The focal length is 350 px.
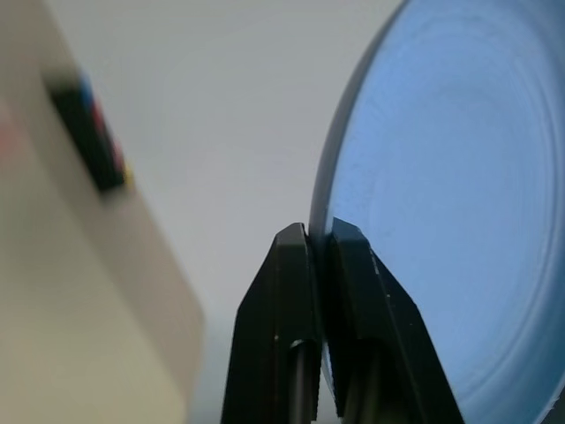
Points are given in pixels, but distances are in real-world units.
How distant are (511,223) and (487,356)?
64mm

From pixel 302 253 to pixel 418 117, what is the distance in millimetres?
80

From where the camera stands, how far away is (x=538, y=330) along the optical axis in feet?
0.56

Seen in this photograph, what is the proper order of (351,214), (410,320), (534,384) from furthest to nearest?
(534,384)
(351,214)
(410,320)

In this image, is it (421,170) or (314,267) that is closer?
(314,267)

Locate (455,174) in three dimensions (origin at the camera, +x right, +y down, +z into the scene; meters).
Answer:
(0.072, -0.015, 0.140)

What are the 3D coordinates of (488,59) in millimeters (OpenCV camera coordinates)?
(85, -61, 139)

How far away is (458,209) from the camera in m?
0.14

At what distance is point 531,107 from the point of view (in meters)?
0.16

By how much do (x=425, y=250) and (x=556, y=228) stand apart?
99 millimetres

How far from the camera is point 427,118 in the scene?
0.13 m

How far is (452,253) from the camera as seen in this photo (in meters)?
0.14

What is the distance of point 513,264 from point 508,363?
0.05m

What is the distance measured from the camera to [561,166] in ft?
0.57

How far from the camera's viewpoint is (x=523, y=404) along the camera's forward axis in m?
0.16

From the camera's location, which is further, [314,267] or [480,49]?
[480,49]

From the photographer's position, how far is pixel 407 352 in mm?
61

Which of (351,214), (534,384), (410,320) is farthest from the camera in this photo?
(534,384)

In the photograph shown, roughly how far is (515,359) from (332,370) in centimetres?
14.7

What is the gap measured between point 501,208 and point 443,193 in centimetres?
4.4

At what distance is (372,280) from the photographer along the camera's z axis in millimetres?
70

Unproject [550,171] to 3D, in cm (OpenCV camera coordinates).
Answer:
(13.7, -2.0, 17.3)

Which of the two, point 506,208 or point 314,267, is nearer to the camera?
point 314,267
